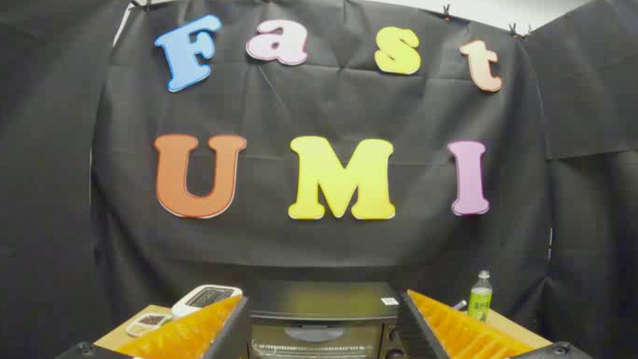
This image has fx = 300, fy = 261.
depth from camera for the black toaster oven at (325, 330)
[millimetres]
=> Depth: 455 mm.
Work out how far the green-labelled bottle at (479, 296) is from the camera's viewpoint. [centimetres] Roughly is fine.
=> Looks like 63 cm.
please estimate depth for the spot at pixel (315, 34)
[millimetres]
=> Approximately 1062 mm.
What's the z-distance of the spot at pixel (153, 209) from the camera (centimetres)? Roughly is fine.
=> I'd say 88 cm.
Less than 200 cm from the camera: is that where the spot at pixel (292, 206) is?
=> yes
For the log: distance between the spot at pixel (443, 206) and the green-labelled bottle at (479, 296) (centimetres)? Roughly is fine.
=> ~39 cm
